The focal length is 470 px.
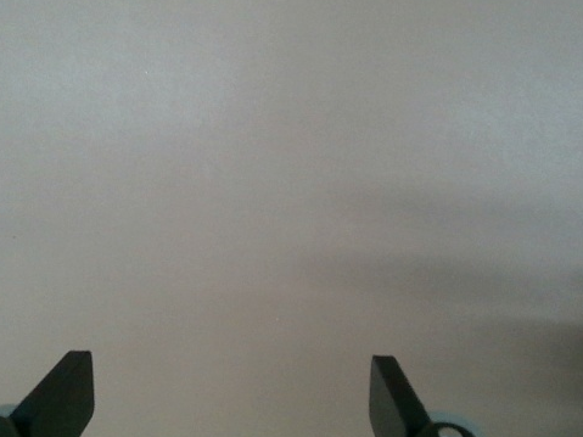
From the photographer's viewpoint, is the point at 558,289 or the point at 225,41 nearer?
the point at 225,41

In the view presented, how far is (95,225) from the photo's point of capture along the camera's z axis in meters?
0.58

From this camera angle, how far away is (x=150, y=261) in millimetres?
588

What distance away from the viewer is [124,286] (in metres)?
0.59

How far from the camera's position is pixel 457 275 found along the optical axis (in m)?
0.60

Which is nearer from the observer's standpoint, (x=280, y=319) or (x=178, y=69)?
(x=178, y=69)

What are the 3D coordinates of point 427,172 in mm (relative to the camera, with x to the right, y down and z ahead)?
(165, -57, 582)

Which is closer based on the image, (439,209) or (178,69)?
(178,69)

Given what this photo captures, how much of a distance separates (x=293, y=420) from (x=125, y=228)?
33.2 centimetres

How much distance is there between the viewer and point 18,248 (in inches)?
22.86

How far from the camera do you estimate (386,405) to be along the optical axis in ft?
0.45

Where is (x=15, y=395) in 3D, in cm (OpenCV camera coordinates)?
(-37.0, 23.6, 61.1)

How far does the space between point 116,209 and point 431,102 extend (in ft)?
1.33

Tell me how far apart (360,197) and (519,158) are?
0.641 ft

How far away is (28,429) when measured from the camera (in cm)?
11.1

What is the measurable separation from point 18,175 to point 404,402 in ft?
1.92

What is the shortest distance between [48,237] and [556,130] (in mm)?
639

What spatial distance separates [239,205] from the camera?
1.906 feet

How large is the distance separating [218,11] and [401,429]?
0.53 m

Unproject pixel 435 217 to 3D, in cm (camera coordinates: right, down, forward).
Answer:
(17.5, -0.2, 59.1)

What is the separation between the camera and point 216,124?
0.56 m
